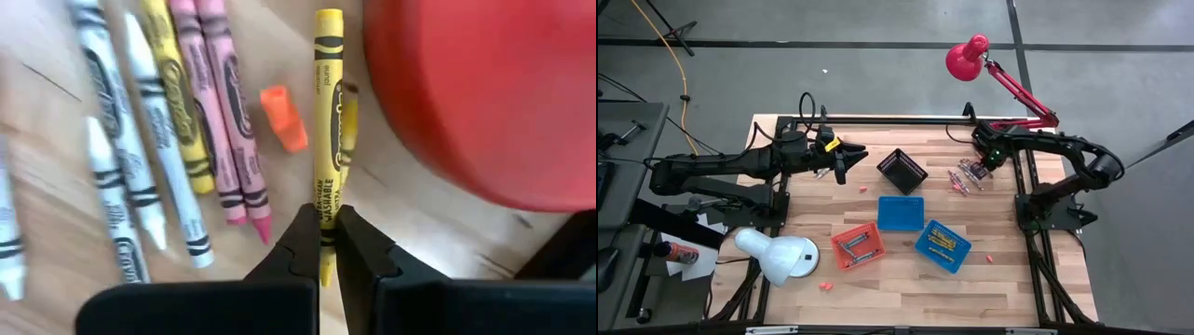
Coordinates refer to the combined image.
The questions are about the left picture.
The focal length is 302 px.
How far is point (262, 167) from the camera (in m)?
0.118
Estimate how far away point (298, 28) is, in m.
0.106
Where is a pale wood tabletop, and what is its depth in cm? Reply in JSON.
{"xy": [56, 56], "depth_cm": 10.1}
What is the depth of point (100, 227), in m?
0.118
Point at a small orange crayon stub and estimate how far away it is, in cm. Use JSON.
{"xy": [283, 117], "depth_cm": 10.7}
